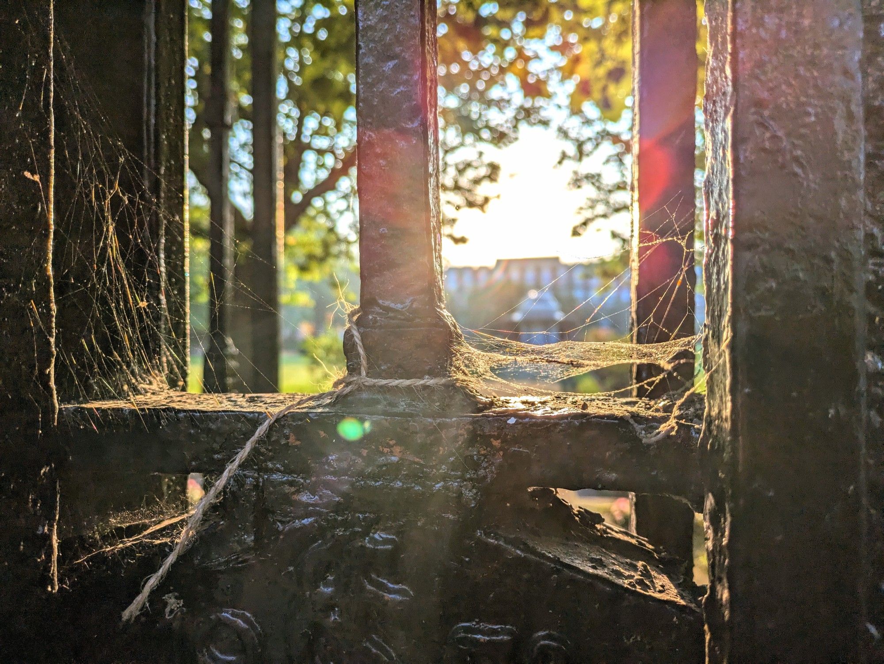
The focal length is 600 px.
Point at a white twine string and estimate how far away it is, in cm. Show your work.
Location: (304, 402)
Endpoints: (123, 614), (688, 393)
Size in the image = sqrt((688 - 123)^2 + (614 - 393)^2) = 607 px
Actual size: about 16.0 cm
Depth = focal length * actual size / size in the image = 600 * 16.0 / 607 = 15.8 cm
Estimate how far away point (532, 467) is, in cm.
15.2
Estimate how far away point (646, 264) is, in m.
0.219
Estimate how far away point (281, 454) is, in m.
0.158
